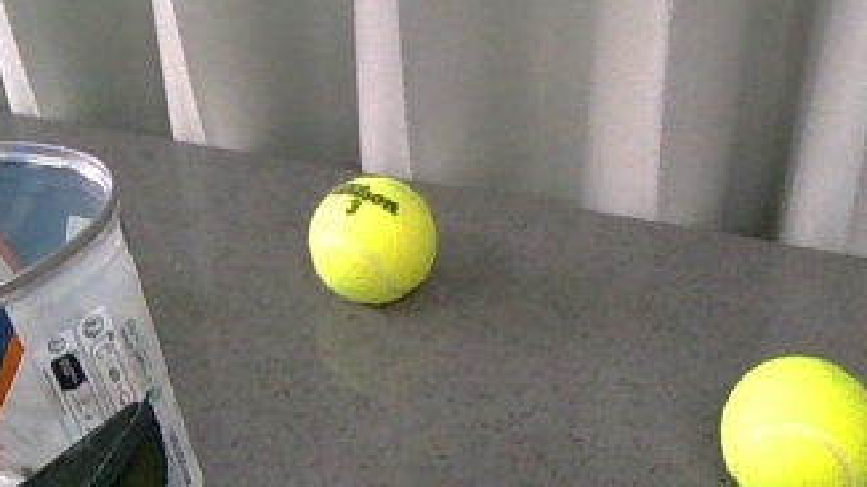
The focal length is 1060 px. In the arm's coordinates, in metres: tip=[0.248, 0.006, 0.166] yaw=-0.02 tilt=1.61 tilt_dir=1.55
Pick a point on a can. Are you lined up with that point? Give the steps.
Can: pixel (14, 403)
Going straight down, the gripper lands: below the picture
Gap right in the picture ≈ -0.131 m
Gap up in the picture ≈ 0.126 m
Picture right, in the arm's axes = (cos(yaw), sin(yaw)) = (cos(-0.02), sin(-0.02)) = (1.000, -0.020)
Picture up, in the arm's axes = (-sin(yaw), cos(yaw)) = (0.020, 1.000)
Move = gap right × picture right + gap up × picture up = -0.131 × (1.000, -0.020) + 0.126 × (0.020, 1.000) = (-0.128, 0.129) m
Goal = tip + move = (0.248, 0.006) + (-0.128, 0.129) = (0.120, 0.135) m
Length of the move = √((-0.128)² + 0.129²) = 0.182 m
Lined up (within 0.02 m)? 0.182 ≥ 0.02, so no
